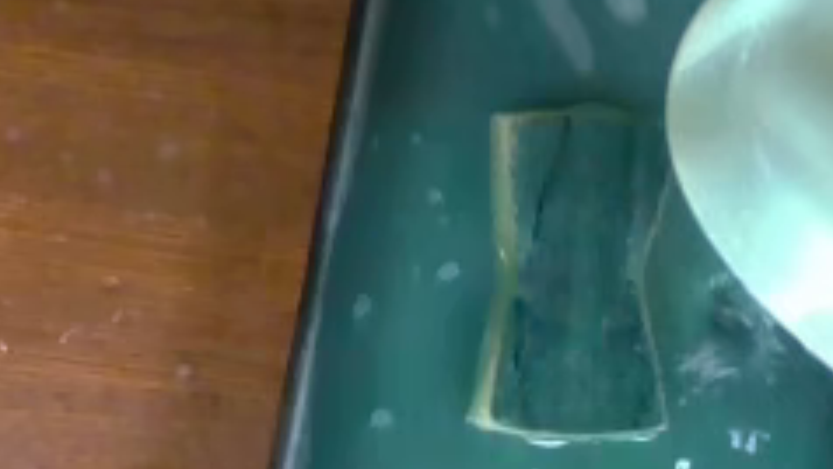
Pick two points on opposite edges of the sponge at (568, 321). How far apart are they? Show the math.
Real size ≈ 10.0 cm
Edge pixels: (568, 106), (568, 439)
Apparent size = 439 - 106 = 333 px
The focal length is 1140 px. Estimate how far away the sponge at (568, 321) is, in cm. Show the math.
Distance from the camera = focal length * real size / apparent size = 1140 * 10.0 / 333 = 34.2 cm
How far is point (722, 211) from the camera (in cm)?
25.3
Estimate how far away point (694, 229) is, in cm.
35.0
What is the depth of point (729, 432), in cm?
34.8
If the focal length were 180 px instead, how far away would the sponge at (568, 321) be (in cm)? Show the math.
Distance from the camera = focal length * real size / apparent size = 180 * 10.0 / 333 = 5.4 cm
